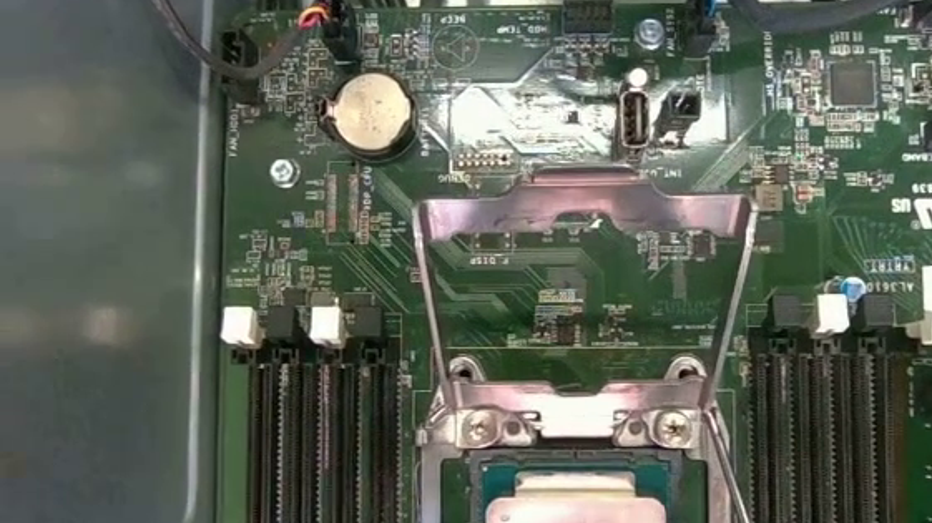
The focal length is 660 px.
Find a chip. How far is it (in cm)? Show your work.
Pixel: (851, 75)
Opposite edges: (829, 83), (874, 83)
Apparent size = 874 - 829 = 45 px
Actual size ≈ 1.1 cm
Distance = focal length * actual size / apparent size = 660 * 1.1 / 45 = 16.1 cm
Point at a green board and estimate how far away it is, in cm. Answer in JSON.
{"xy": [809, 125], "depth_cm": 16.8}
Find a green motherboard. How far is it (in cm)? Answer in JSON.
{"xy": [891, 143], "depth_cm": 16.7}
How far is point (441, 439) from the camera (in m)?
0.161
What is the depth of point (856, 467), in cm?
15.9
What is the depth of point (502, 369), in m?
0.165
